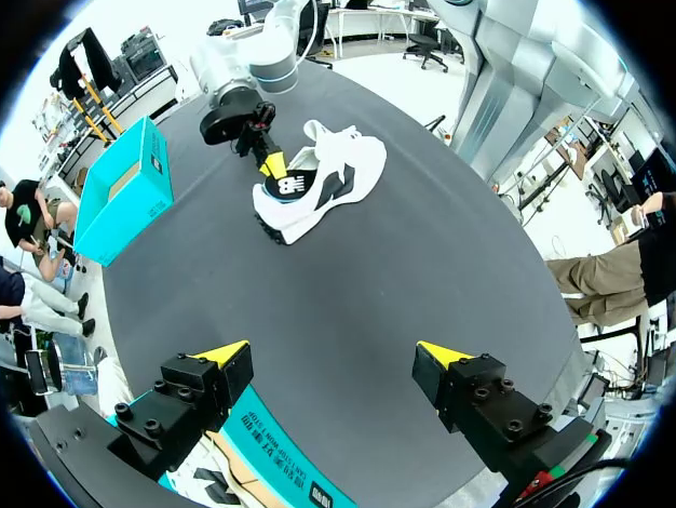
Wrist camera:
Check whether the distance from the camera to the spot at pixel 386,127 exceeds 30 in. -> no
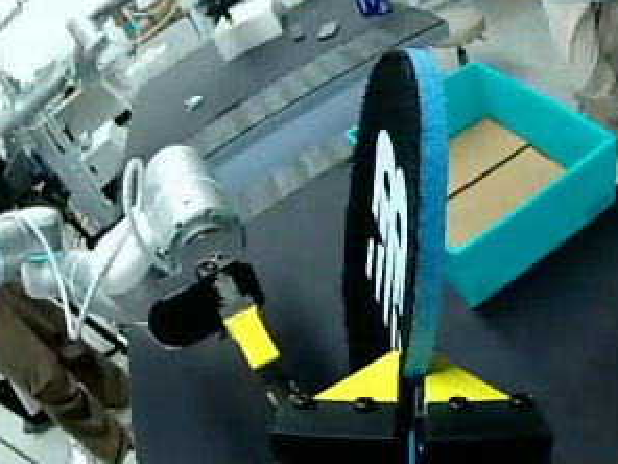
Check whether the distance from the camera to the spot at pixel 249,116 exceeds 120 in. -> no
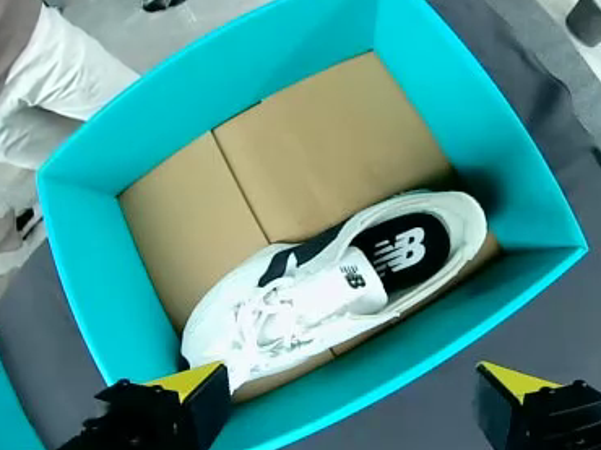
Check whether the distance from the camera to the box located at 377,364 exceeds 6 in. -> yes
